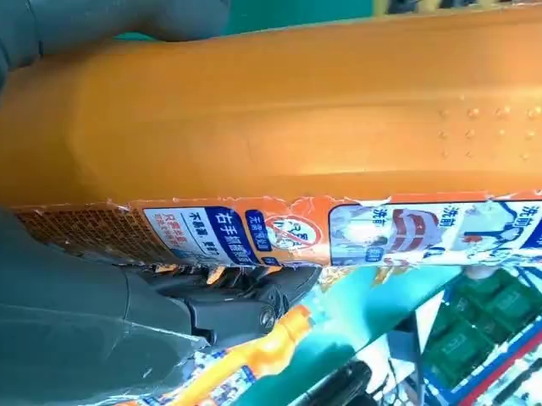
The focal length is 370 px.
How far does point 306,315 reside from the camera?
1.437 feet

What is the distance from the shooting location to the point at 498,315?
2.73m

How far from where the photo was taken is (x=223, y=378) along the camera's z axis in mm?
385

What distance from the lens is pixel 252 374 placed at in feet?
1.36

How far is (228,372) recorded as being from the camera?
38.4cm

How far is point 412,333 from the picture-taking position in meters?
0.81
